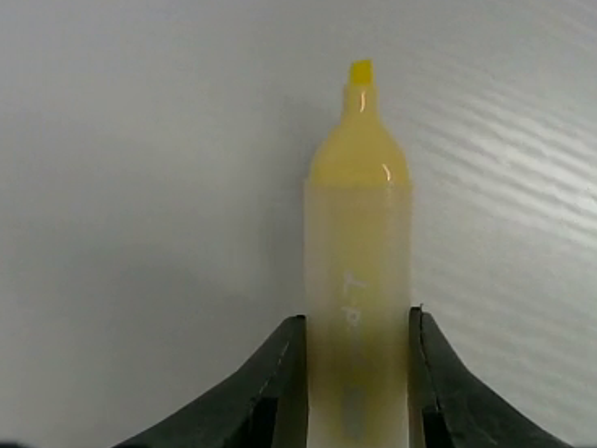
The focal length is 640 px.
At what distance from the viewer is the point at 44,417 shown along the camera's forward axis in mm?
180

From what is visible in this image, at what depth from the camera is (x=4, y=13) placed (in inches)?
7.03

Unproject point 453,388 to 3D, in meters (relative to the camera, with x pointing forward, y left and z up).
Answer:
(0.095, -0.024, -0.025)

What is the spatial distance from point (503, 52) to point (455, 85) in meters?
0.016

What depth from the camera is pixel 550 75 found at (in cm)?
16.7

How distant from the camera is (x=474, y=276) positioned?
0.169 metres

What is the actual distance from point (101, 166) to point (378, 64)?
78 millimetres

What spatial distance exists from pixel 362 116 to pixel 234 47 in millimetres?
52

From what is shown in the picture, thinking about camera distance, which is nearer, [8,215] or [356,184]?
[356,184]

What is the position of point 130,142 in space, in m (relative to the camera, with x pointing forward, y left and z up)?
(0.176, 0.044, 0.021)

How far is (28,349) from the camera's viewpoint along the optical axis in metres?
0.180

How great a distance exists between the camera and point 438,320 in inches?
6.71

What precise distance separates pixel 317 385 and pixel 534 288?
6.7cm

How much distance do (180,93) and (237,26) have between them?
0.023m

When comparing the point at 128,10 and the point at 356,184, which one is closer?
the point at 356,184

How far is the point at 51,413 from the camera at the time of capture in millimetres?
179

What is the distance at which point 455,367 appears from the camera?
0.104 metres

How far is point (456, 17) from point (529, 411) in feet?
0.357

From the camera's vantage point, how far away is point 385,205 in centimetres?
13.6

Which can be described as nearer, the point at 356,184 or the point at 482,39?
the point at 356,184

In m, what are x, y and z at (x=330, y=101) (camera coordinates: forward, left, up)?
(0.172, -0.009, 0.032)
